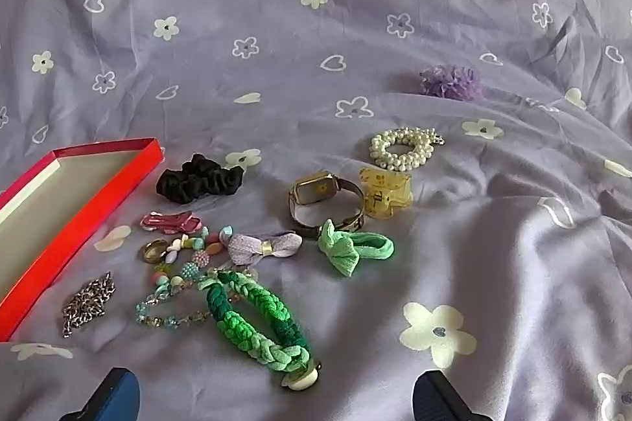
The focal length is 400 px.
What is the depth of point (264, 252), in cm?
26.2
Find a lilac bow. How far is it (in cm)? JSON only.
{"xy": [265, 245], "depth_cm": 26.2}
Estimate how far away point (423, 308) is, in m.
0.203
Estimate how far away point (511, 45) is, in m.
0.468
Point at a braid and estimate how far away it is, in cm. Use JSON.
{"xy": [258, 323], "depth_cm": 22.7}
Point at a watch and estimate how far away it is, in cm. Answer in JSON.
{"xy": [319, 193], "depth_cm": 31.6}
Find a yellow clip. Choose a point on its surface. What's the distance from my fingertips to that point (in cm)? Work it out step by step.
Where the fingertips would meet: pixel (276, 375), depth ≈ 12.9 cm
Yellow clip: pixel (385, 197), depth ≈ 28.3 cm
Ahead = object depth − fingertip depth = 28.3 − 12.9 = 15.4 cm
Right of the fingertips ≈ 8.2 cm
Down from the fingertips ≈ -8.7 cm
Total distance = √(ahead² + right² + down²) = √(15.4² + 8.2² + (-8.7)²) = 19.5 cm
